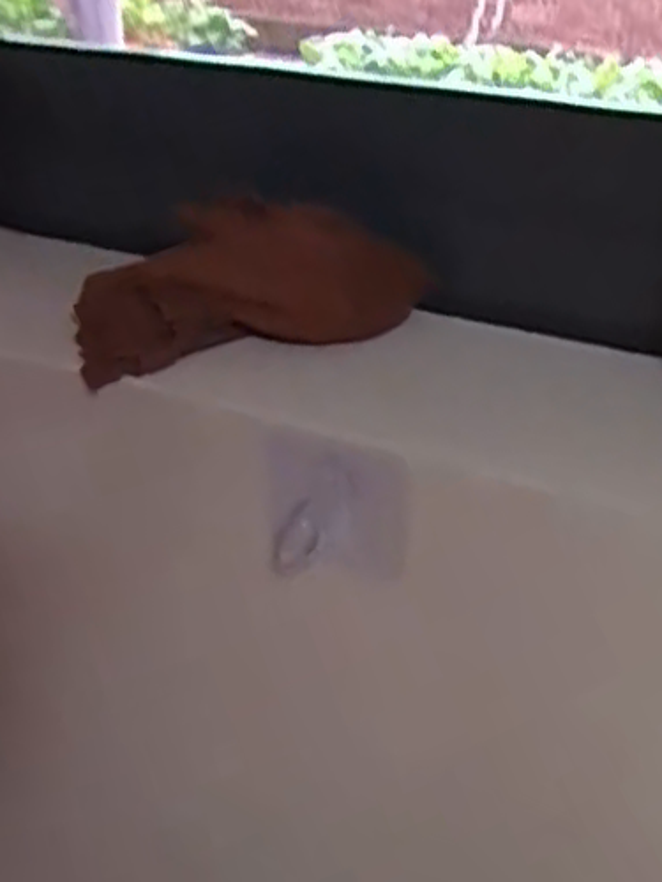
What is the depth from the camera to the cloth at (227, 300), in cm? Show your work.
Edge pixels: (76, 337), (428, 271)
Real size parallel to the image plane ≈ 17.5 cm
Apparent size = √((428 - 76)² + (337 - 271)²) = 358 px
Focal length ≈ 1090 px
Depth = focal length × real size / apparent size = 1090 × 17.5 / 358 = 53.3 cm
